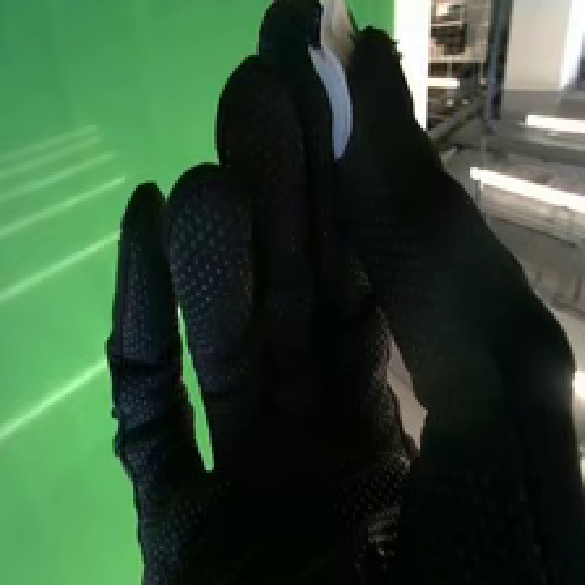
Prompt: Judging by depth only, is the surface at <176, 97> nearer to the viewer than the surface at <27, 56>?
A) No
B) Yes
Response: A

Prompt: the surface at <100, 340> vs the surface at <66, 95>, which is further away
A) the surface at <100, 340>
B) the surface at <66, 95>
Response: A

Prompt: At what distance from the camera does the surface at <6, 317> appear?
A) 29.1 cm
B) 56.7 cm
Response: B

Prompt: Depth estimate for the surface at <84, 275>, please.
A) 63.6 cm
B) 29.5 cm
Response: A

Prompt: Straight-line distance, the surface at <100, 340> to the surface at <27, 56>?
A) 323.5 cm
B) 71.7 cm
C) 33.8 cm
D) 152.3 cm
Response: C

